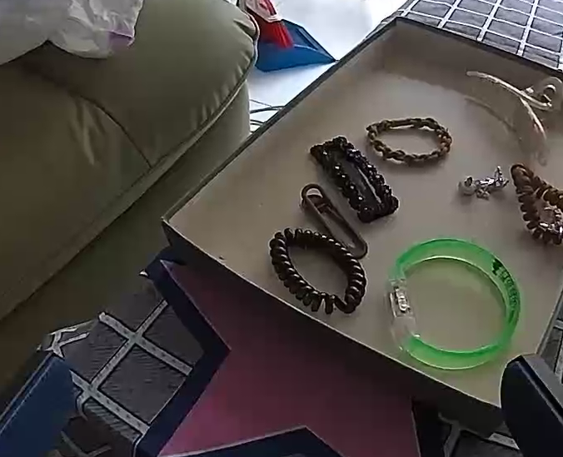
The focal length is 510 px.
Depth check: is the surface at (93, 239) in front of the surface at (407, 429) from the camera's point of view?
No.

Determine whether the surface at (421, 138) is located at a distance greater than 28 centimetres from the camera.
Yes.

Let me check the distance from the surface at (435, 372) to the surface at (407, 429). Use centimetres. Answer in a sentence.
The vector from the surface at (435, 372) to the surface at (407, 429) has a length of 3.2 centimetres.

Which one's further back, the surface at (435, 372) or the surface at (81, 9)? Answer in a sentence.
Of the surface at (435, 372) and the surface at (81, 9), the more distant from the viewpoint is the surface at (81, 9).

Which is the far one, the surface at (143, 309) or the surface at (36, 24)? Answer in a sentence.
Comparing the surface at (36, 24) and the surface at (143, 309), the more distant object is the surface at (36, 24).

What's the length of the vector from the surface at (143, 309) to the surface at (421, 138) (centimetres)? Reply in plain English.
Straight-line distance, the surface at (143, 309) to the surface at (421, 138): 22.6 centimetres.

